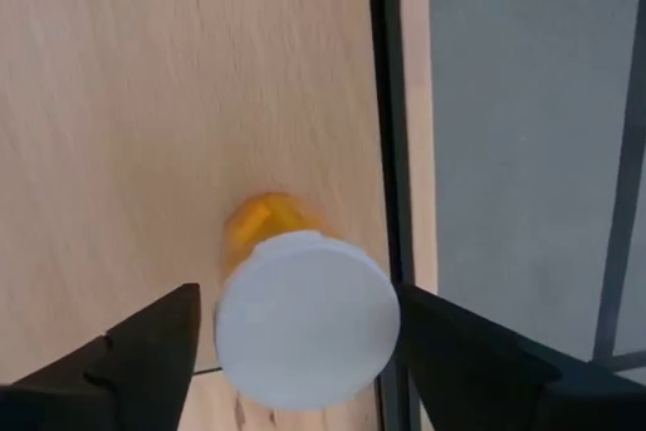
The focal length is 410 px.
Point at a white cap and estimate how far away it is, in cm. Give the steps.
Pixel: (306, 313)
Edges: (273, 407), (340, 241)
Size in the image = √((340 − 273)² + (407 − 241)²) = 179 px
Physical size ≈ 4.5 cm
Depth = focal length × physical size / size in the image = 410 × 4.5 / 179 = 10.3 cm
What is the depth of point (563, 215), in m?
1.156
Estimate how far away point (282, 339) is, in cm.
9.6
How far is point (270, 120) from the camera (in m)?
0.150
